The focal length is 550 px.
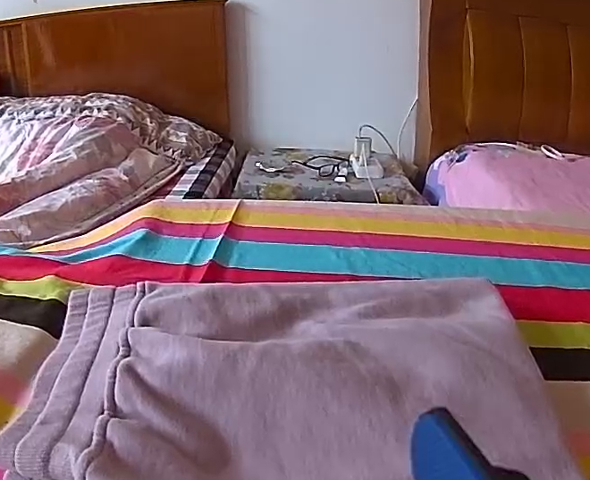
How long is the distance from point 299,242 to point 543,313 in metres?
0.272

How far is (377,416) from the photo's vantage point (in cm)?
28.9

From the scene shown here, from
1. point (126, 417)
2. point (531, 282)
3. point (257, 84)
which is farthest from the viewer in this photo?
point (257, 84)

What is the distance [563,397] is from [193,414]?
28.1 centimetres

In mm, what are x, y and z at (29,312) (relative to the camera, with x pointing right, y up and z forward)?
(-228, -63, 436)

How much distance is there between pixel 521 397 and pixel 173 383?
212 millimetres

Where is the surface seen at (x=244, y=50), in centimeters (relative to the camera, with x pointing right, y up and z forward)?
(-14.5, 60.6, 169.3)

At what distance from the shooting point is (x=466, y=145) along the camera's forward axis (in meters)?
1.521

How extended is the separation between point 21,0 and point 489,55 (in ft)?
5.028

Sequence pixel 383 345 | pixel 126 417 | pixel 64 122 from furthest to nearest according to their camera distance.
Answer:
pixel 64 122
pixel 383 345
pixel 126 417

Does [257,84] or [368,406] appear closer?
[368,406]

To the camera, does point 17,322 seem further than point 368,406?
Yes

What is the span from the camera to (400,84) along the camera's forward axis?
5.679 feet

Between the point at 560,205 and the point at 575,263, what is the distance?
590 millimetres

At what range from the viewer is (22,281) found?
0.495m

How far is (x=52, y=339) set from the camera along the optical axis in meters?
0.412

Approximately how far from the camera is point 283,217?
2.200 feet

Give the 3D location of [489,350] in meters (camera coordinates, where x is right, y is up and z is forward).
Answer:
(0.133, -0.072, 0.351)

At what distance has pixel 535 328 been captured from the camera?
463 millimetres

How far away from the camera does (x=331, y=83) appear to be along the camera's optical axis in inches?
68.26

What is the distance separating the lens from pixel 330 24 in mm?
1659

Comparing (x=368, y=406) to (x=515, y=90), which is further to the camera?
(x=515, y=90)

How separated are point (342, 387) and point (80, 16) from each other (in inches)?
65.85
